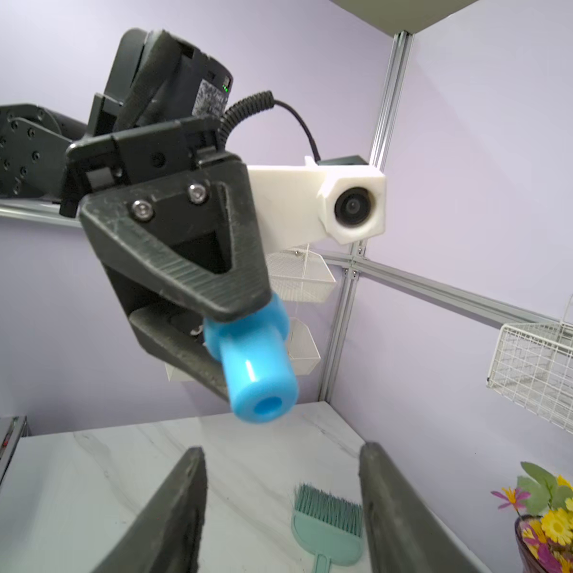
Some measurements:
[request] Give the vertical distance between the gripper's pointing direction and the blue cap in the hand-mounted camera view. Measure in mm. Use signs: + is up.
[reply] 36
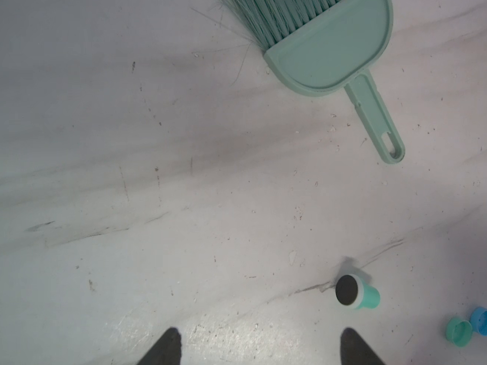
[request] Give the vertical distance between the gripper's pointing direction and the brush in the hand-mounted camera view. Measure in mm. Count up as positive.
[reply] 114
